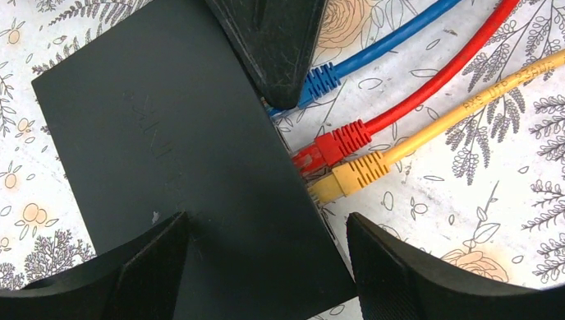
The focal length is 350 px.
true distance the point at (153, 85) to the point at (71, 216): 93 millimeters
farther target (the point at (71, 216), the point at (126, 187)): The point at (71, 216)
estimated depth of the point at (541, 100): 152 millimeters
sensor-to-point at (202, 78) distance: 156 millimeters
the point at (443, 192) depth from viewpoint: 156 millimeters
the point at (541, 100) ↔ the point at (126, 187) distance: 185 millimeters
